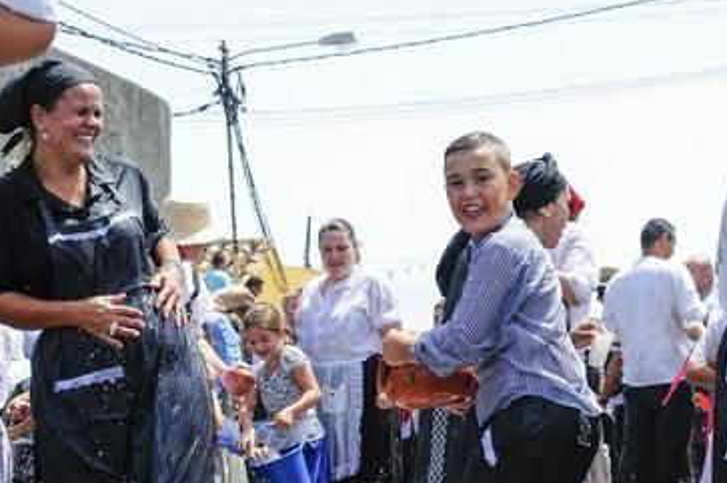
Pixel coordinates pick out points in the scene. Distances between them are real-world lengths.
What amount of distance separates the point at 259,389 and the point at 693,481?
20.7ft

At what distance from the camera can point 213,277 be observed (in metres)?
12.3

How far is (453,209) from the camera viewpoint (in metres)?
4.93

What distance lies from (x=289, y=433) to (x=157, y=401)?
389 cm

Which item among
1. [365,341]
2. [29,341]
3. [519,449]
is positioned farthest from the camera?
[365,341]

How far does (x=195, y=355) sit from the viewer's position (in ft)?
16.5

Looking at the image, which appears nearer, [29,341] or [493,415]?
[493,415]

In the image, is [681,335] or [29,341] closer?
[29,341]

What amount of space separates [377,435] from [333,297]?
34.1 inches

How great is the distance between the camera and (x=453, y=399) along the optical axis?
500 centimetres

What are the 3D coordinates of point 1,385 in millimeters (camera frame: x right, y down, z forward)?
(-1337, 533, 6084)

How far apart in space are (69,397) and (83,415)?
7 cm

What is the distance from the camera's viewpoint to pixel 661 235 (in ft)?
33.1

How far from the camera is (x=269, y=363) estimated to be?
28.9ft

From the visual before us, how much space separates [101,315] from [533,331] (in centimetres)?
126

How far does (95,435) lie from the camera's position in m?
4.81

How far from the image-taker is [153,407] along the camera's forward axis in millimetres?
4830

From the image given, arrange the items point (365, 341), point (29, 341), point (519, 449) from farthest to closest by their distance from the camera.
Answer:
point (365, 341) → point (29, 341) → point (519, 449)

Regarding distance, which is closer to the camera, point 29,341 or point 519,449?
point 519,449

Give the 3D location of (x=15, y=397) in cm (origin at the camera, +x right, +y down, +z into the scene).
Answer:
(-154, 69, 730)

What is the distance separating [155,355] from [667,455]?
5.35 meters

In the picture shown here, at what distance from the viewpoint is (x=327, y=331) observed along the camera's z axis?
9526 mm

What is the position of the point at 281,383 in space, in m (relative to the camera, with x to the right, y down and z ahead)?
(-0.44, 0.76, 8.75)
